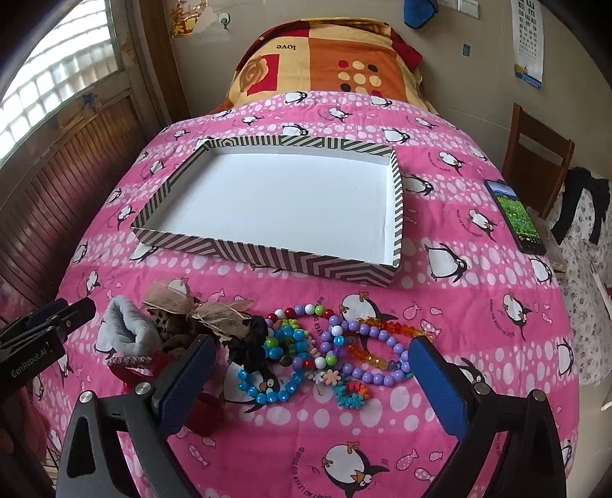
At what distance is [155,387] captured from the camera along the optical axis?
64 millimetres

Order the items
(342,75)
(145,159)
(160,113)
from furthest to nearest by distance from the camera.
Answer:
(160,113) → (342,75) → (145,159)

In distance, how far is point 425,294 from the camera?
0.216 m

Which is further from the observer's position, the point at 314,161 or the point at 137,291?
the point at 314,161

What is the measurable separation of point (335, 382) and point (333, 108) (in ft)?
1.659

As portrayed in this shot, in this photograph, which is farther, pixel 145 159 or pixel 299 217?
pixel 145 159

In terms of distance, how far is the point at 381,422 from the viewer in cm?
15.5

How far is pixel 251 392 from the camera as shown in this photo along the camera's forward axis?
0.562 feet

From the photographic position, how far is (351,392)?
0.545 ft

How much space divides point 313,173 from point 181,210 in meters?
0.203

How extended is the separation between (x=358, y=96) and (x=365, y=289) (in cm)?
45.9

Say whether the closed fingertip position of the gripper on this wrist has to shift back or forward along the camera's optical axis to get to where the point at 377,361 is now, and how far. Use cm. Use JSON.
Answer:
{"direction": "forward", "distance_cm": 5.2}

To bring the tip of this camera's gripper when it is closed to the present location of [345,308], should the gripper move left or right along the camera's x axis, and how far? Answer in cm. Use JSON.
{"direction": "right", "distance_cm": 3.3}

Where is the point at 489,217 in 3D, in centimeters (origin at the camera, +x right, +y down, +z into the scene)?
(27.3, -8.2, 27.2)

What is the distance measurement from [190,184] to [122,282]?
0.191 metres

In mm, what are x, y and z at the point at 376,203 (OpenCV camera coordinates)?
(88, -87, 285)

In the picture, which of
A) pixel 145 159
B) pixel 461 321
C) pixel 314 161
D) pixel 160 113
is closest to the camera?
pixel 461 321

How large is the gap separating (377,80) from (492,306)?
1.874 feet

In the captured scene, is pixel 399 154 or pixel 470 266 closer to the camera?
pixel 470 266

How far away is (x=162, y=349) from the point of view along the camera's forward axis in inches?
6.26

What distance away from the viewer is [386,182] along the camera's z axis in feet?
1.014

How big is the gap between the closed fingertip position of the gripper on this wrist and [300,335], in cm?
5.8

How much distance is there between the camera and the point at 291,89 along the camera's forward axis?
0.446 meters

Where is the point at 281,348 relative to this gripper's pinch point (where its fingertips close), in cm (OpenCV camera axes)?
(-2.1, 2.2, 4.4)

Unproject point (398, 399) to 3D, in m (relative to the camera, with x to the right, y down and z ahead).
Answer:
(0.074, 0.105, 0.164)

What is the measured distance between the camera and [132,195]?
0.343m

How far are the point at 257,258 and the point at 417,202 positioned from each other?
22.4cm
